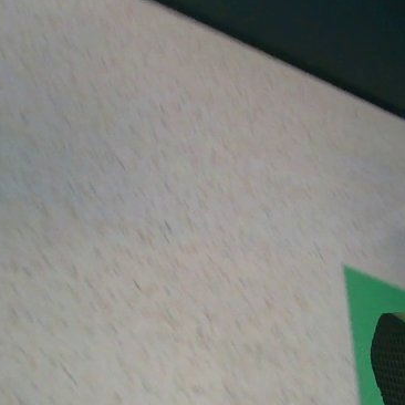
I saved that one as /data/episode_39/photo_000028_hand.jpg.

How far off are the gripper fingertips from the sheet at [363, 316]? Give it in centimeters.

38.9 centimetres

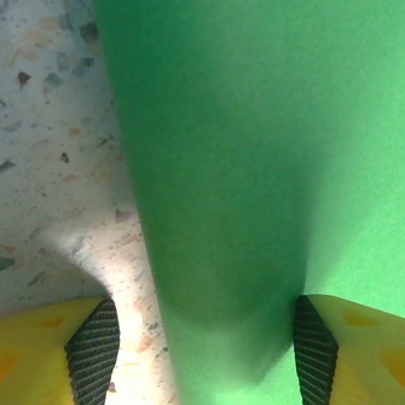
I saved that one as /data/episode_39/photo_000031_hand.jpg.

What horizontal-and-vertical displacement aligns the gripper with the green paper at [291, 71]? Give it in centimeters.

right by 1.5 centimetres, then up by 4.7 centimetres

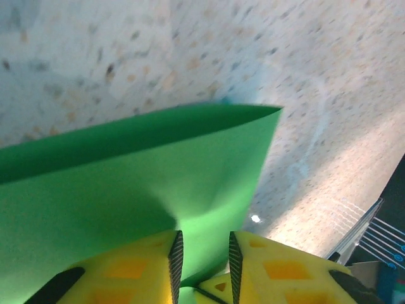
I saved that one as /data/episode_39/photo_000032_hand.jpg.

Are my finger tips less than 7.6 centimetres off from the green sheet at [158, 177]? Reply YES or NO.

YES

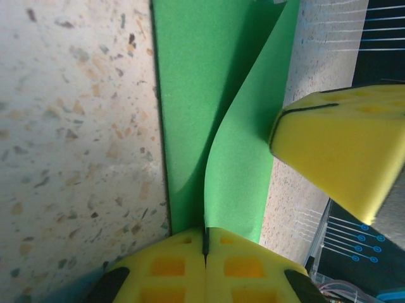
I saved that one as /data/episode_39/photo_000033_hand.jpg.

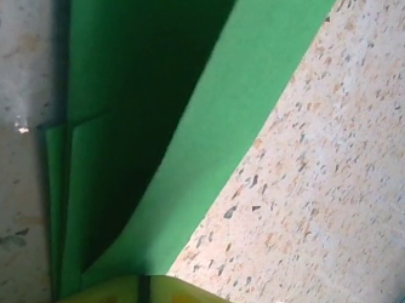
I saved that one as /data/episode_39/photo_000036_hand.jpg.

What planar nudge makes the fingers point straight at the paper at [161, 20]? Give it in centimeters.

right by 0.2 centimetres, then up by 5.7 centimetres

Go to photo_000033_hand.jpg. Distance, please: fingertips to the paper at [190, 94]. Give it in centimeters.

5.5 centimetres

